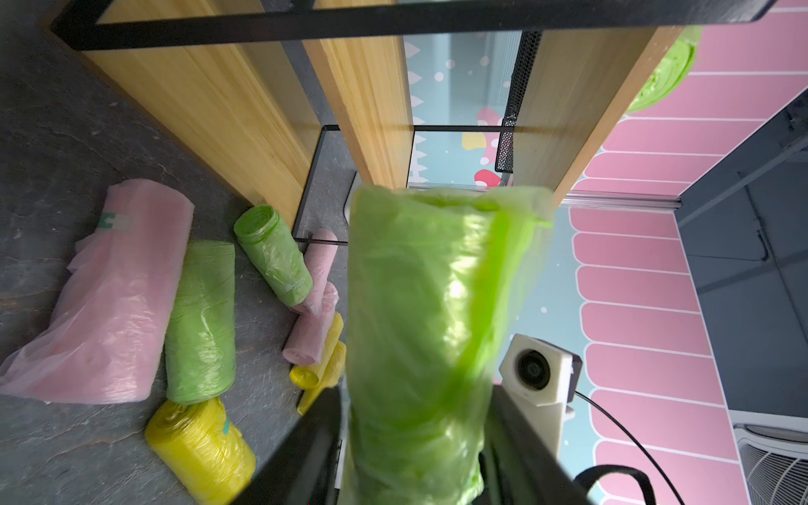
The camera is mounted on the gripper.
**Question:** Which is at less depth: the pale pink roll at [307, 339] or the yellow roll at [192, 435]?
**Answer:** yellow roll

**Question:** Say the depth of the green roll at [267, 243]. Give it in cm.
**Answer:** 32.5

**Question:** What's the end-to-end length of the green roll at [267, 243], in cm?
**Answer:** 13.4

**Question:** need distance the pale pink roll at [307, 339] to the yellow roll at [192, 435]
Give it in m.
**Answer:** 0.201

